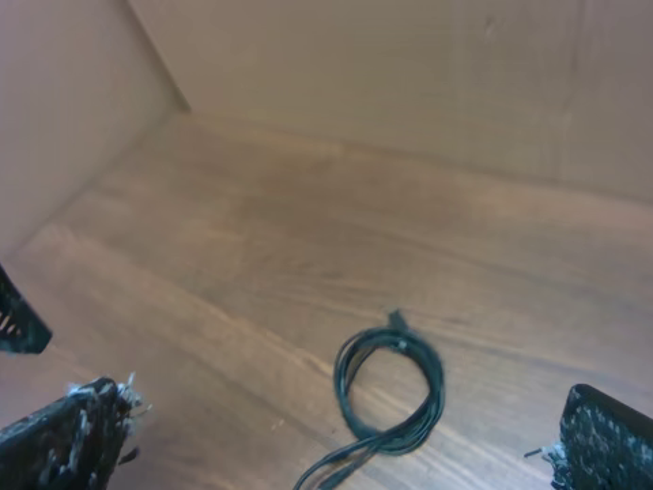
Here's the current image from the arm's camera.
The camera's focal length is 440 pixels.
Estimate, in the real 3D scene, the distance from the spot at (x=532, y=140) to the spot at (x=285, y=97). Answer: 0.443 meters
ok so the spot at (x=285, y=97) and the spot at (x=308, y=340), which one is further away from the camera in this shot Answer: The spot at (x=285, y=97)
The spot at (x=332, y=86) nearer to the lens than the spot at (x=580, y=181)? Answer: No
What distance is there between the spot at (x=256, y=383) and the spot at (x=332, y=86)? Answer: 0.471 meters
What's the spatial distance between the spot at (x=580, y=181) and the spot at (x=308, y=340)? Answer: 0.426 meters
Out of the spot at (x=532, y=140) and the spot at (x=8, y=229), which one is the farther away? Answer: The spot at (x=8, y=229)
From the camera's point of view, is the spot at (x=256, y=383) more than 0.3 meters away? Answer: Yes
